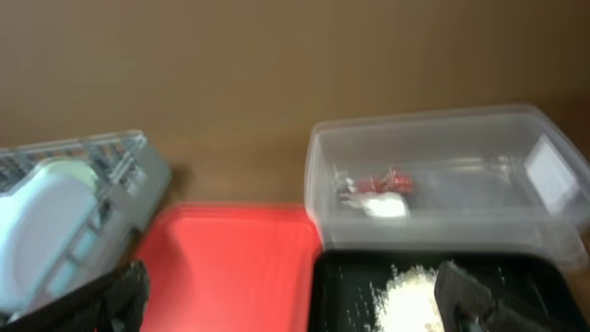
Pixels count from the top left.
How far does the hand need to go straight ahead to be even with the red tray at pixel x=228, y=256?
a: 0.468 metres
b: 0.284 metres
c: 0.173 metres
d: 0.105 metres
b
How far apart sideways are the gripper tips and the red tray at pixel x=228, y=256, and in what direction?
a: right by 0.099 metres
b: left by 0.099 metres
b
